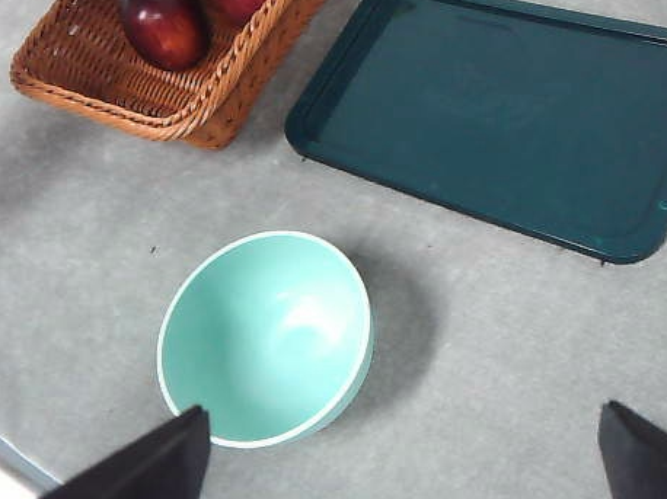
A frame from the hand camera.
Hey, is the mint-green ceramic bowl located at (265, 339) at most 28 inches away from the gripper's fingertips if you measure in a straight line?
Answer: Yep.
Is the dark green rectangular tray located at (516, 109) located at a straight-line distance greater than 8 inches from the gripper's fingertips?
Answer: Yep.
